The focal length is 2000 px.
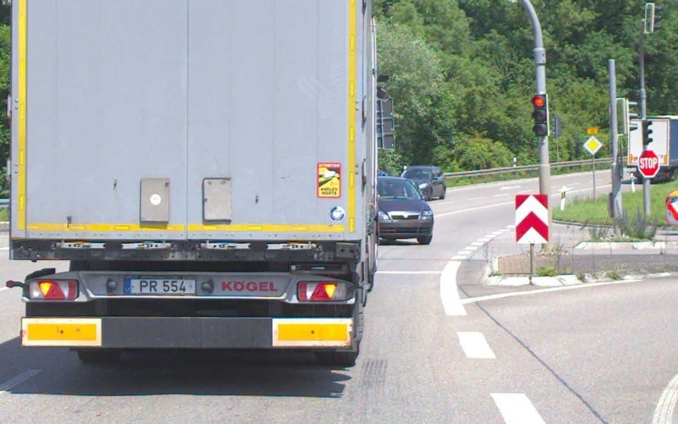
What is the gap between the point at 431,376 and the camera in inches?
638

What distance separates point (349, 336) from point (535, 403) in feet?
4.71

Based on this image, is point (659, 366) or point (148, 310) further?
point (659, 366)

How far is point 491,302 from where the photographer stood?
2636cm

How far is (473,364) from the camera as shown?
17353 millimetres

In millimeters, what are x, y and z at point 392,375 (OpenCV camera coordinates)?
(443, 1339, 16436)

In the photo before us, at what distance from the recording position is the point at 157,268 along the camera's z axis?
657 inches

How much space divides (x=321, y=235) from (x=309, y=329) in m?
0.68

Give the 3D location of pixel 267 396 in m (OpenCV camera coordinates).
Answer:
(-0.52, 1.33, 14.53)

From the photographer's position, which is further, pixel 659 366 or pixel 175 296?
pixel 659 366

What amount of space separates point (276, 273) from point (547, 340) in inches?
151

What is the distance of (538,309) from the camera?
24975mm

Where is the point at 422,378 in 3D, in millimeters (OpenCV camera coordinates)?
(681, 1336, 16192)

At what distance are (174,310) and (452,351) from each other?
4.30 metres

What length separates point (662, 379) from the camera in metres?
16.2

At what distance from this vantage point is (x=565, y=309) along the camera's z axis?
2496 cm

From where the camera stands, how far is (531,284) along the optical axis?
1190 inches

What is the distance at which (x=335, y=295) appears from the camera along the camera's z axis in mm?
14133

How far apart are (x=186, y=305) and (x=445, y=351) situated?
4.26 m

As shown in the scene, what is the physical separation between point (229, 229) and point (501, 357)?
465 cm
